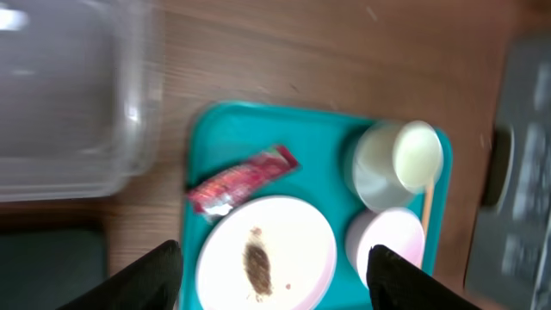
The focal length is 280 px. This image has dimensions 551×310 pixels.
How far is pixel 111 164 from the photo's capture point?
29.5cm

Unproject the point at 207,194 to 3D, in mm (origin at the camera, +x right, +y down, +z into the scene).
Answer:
(-79, 43, 317)

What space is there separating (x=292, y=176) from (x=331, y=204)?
0.077 meters

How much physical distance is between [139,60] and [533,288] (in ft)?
2.165

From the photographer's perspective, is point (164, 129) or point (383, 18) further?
point (383, 18)

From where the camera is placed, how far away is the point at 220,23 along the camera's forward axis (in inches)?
12.41

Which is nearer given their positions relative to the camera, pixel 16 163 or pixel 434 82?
pixel 16 163

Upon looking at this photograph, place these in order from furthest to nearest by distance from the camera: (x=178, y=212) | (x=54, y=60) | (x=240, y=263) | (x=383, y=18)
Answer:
(x=383, y=18), (x=240, y=263), (x=178, y=212), (x=54, y=60)

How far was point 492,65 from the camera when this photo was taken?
48.5 cm

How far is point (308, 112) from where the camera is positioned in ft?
1.171

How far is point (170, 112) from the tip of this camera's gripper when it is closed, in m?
0.257

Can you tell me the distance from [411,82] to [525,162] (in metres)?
0.248

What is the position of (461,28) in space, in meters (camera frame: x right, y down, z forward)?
(0.298, -0.205, 0.447)

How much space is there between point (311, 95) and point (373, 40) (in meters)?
0.123

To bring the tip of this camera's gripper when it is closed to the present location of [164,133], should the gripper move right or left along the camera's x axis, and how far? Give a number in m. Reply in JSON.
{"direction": "left", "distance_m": 0.124}

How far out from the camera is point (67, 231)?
10.73 inches

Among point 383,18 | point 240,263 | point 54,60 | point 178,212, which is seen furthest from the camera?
point 383,18

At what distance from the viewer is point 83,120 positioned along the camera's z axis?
10.97 inches

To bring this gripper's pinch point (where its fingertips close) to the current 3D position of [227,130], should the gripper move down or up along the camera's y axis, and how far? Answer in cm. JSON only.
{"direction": "up", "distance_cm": 6.4}

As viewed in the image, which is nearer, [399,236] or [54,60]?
[54,60]

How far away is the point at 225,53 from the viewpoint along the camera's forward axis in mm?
322

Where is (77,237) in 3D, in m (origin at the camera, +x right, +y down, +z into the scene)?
(-0.198, 0.081, 0.276)

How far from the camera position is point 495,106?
50.2 centimetres

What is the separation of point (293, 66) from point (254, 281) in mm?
276

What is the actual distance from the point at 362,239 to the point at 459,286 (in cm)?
32.3

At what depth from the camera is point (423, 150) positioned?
334 millimetres

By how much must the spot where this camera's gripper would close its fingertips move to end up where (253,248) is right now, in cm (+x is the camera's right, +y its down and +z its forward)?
(-2.8, 8.4, 26.2)
